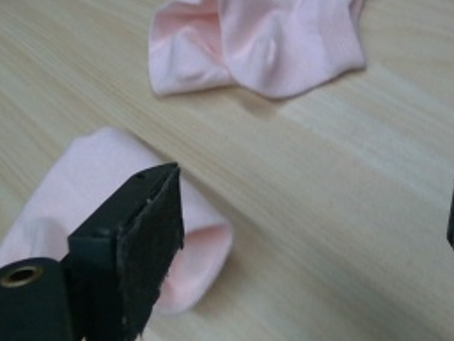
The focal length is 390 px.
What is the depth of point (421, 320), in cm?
14.2
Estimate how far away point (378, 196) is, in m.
0.165
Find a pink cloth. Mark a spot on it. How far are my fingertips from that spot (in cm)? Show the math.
Where the fingertips would meet: pixel (311, 185), depth ~ 11.2 cm
Pink cloth: pixel (261, 34), depth ~ 20.1 cm
Ahead = object depth - fingertip depth = 20.1 - 11.2 = 8.9 cm
Right of the fingertips ~ -1.9 cm
Down from the fingertips ~ -7.3 cm
Distance = sqrt(ahead**2 + right**2 + down**2) = sqrt(8.9**2 + (-1.9)**2 + (-7.3)**2) = 11.7 cm
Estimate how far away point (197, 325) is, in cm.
15.7
